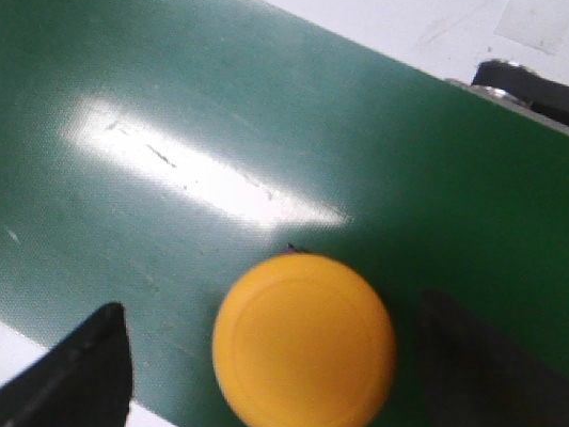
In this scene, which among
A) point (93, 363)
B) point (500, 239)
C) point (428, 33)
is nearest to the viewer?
point (93, 363)

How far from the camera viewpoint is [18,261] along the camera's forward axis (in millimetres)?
191

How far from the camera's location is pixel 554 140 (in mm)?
180

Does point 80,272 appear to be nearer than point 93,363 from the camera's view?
No

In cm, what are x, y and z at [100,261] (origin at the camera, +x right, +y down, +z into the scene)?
(-6.6, 1.7, 18.9)

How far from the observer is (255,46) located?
0.625 feet

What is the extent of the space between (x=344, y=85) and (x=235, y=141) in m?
0.044

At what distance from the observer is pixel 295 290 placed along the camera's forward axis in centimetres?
13.4

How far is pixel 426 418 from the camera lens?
17.8cm

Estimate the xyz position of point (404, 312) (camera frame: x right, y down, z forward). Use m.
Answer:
(0.040, 0.033, 0.181)

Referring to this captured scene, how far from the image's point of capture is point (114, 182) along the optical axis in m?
0.191

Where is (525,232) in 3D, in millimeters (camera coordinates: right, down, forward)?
(80, 6, 179)

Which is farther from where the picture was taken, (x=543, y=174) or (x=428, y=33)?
(x=428, y=33)

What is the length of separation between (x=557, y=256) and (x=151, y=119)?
148 millimetres

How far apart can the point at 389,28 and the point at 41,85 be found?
0.164 meters

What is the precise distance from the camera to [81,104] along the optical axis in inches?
7.63

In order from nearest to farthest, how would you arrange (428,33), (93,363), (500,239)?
(93,363) < (500,239) < (428,33)

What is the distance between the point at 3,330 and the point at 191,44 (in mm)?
177

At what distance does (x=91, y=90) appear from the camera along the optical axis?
0.194m

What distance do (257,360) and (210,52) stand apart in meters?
0.114

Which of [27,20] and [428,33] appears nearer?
[27,20]

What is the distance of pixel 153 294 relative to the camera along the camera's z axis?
0.187 metres

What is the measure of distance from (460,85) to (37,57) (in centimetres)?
15.6
